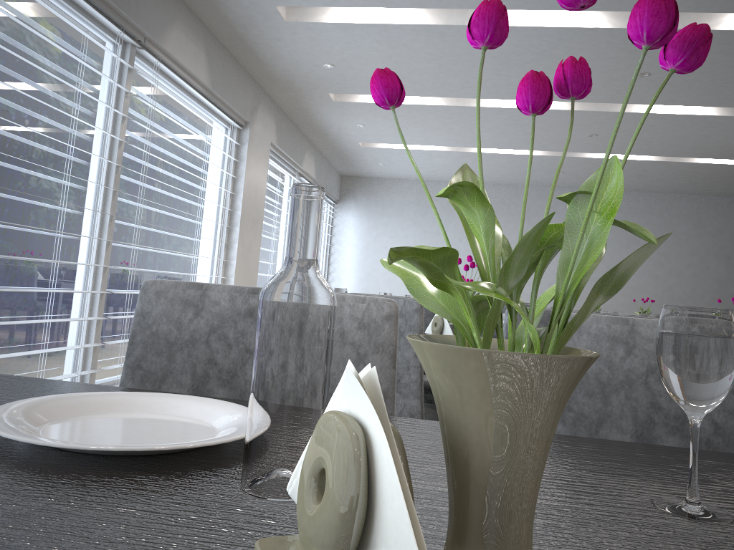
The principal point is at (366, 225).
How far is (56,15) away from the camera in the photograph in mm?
2914

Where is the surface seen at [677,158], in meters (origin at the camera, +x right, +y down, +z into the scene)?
(3.49, -0.75, 7.12)

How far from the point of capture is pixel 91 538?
0.31 meters

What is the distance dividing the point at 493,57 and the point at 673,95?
160 centimetres

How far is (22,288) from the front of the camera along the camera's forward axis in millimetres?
2929

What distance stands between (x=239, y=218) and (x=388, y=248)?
4358 millimetres

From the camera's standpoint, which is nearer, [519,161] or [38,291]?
[38,291]

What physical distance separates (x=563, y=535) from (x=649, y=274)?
30.6 feet

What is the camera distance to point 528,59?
4506mm

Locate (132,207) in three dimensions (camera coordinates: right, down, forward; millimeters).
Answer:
(-1430, -109, 3872)

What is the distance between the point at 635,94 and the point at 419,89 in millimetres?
1724

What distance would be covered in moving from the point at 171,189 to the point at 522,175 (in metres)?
5.44

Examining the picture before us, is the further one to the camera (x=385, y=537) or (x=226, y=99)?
(x=226, y=99)

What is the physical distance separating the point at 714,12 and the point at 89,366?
13.1 ft

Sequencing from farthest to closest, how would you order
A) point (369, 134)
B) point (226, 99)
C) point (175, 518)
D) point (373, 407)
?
point (369, 134) > point (226, 99) > point (175, 518) > point (373, 407)

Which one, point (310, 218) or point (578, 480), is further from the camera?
point (578, 480)

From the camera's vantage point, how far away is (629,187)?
8806mm

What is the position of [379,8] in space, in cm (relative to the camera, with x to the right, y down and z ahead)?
(8, -141, 412)

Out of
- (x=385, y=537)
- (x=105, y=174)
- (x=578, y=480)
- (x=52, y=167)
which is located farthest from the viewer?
(x=105, y=174)

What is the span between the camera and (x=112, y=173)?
3507mm

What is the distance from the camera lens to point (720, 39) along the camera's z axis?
393 cm

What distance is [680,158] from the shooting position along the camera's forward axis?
7.11 m

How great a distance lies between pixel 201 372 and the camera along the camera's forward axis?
0.86 m
